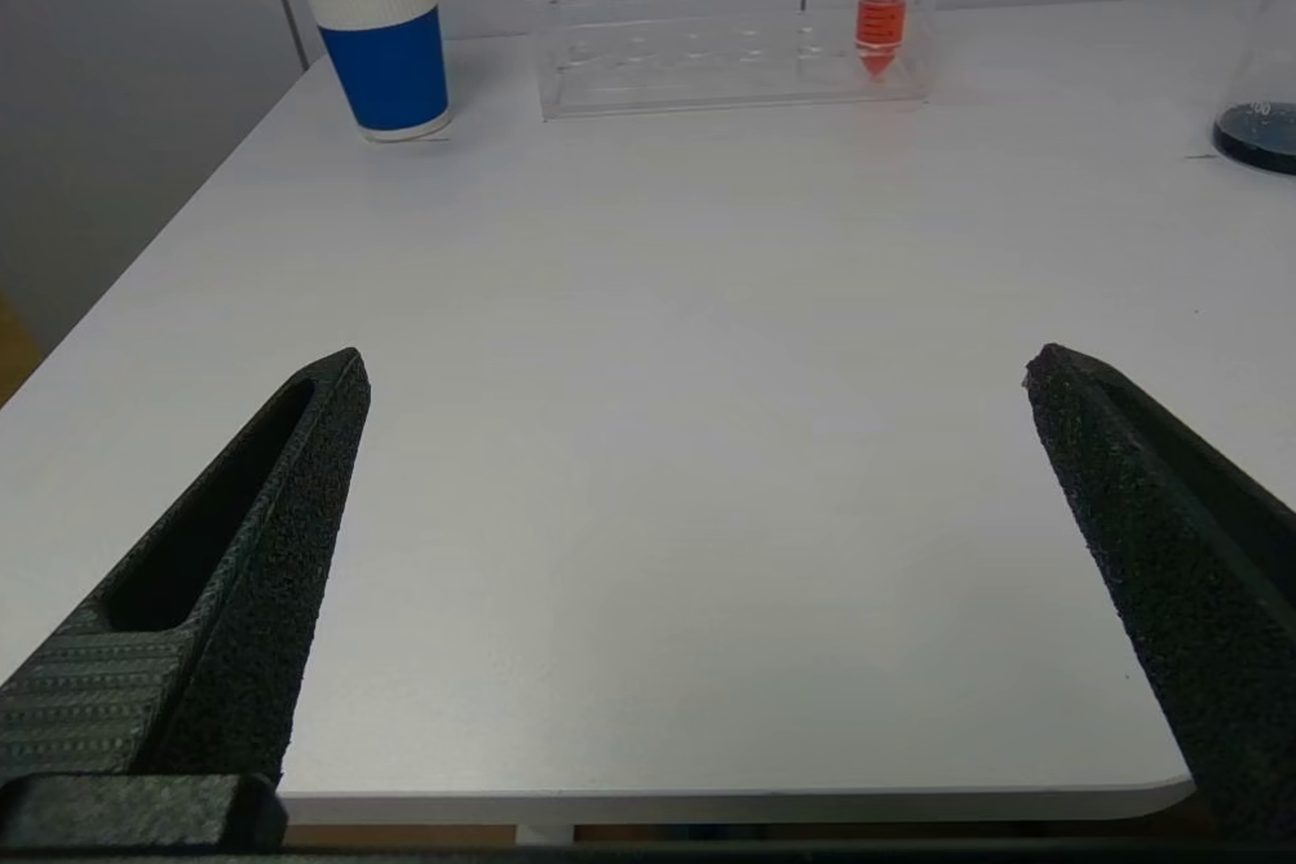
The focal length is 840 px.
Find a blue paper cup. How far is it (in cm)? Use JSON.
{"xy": [374, 12], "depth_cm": 46.3}
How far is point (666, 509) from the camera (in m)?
0.275
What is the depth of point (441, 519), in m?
0.278
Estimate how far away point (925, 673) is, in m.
0.224
